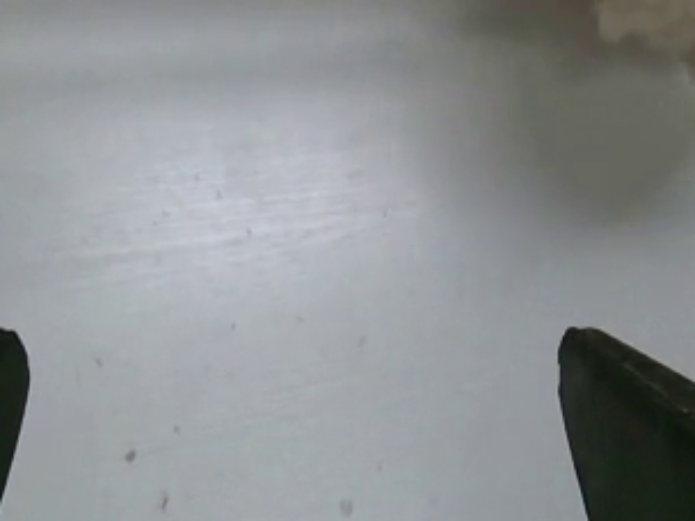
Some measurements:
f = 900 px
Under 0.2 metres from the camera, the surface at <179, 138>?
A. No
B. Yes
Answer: A
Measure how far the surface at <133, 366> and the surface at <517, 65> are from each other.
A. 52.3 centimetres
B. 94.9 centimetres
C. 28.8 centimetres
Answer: C
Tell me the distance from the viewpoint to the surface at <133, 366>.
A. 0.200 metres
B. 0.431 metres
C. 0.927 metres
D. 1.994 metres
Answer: B
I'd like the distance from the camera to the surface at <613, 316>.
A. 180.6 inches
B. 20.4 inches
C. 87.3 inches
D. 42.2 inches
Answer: B
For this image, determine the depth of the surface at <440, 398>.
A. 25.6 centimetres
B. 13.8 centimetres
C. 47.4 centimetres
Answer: C
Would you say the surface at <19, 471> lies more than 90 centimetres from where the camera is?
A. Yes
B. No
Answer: B
